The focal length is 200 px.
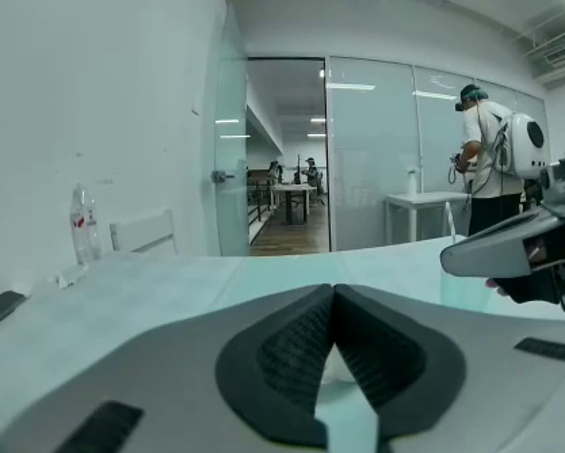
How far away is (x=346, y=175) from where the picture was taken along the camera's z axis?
6.455 feet

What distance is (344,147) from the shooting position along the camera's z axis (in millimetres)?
1898

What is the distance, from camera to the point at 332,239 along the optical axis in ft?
7.026

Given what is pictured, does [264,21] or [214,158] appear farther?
[264,21]

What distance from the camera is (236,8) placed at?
1563 mm

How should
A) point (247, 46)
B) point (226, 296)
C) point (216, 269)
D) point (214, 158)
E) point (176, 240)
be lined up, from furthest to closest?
1. point (247, 46)
2. point (214, 158)
3. point (176, 240)
4. point (216, 269)
5. point (226, 296)

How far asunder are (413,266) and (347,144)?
5.811 feet

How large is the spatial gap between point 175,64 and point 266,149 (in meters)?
2.602

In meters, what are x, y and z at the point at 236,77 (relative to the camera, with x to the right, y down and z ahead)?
(-0.470, -1.257, 1.519)

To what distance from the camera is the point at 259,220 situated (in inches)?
164.86

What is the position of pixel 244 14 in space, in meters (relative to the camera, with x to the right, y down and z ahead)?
(-0.596, -2.294, 1.581)

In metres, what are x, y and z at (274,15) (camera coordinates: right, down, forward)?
(-0.246, -2.276, 1.561)

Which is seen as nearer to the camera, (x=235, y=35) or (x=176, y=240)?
(x=176, y=240)

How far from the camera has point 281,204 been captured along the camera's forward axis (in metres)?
4.469

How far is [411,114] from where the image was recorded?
173.4 centimetres

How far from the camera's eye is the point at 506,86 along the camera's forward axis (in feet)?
4.533

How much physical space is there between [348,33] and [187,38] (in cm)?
181.8

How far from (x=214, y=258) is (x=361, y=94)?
6.918 ft

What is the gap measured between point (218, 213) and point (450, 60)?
3.171m

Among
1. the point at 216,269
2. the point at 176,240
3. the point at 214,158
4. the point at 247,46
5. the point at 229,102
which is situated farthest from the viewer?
the point at 247,46

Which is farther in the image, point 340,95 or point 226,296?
point 340,95

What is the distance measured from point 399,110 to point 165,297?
7.981 ft

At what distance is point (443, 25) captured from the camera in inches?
50.99
